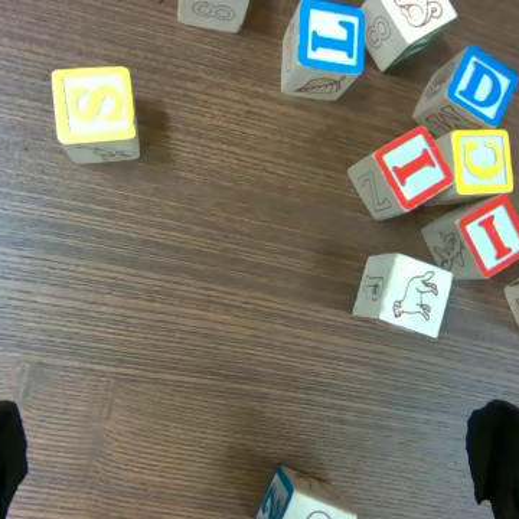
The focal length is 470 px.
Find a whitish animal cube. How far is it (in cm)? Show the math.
Pixel: (402, 294)
Edge pixels: (361, 280), (447, 304)
Apparent size = sqrt((447 - 361)**2 + (304 - 280)**2) = 89 px
Physical size ~ 3.9 cm
Distance from the camera = focal length * physical size / apparent size = 470 * 3.9 / 89 = 20.6 cm
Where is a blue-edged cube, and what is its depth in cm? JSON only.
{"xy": [296, 496], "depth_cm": 18.5}
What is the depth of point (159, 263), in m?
0.212
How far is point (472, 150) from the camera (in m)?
0.210
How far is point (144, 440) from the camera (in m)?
0.206
